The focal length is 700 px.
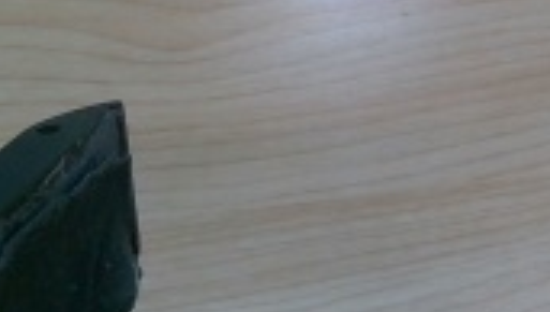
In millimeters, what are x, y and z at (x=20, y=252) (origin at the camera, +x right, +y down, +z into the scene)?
(-24, 9, 70)

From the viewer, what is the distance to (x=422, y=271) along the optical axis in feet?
0.44

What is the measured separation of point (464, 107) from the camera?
16.2 centimetres

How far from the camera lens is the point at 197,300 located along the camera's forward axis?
0.13 meters

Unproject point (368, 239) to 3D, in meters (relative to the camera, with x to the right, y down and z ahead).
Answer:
(0.019, 0.017, 0.139)

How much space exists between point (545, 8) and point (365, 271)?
10.2cm

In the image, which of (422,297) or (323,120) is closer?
(422,297)

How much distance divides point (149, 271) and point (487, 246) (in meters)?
0.07

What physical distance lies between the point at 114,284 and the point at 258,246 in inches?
1.88

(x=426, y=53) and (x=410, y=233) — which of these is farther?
(x=426, y=53)

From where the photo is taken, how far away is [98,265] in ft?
0.29

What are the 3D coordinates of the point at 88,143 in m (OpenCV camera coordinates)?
(-0.021, -0.002, 0.085)

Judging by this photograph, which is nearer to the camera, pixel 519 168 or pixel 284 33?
pixel 519 168

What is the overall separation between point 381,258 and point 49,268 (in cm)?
7.6

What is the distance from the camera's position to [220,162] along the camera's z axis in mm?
149

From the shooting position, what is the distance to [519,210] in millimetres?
145

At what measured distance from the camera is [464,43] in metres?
0.18

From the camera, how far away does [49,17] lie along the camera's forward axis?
0.569 ft

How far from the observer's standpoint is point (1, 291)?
67 mm

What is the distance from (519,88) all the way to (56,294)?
127mm
